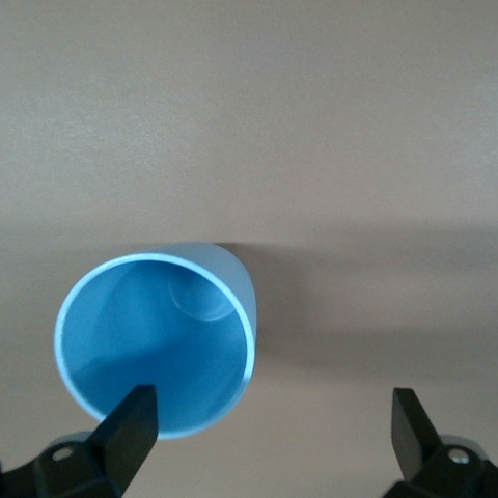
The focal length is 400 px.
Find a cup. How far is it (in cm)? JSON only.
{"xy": [162, 316], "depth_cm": 24.6}
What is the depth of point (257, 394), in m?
0.274
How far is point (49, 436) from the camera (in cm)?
27.5
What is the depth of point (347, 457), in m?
0.284
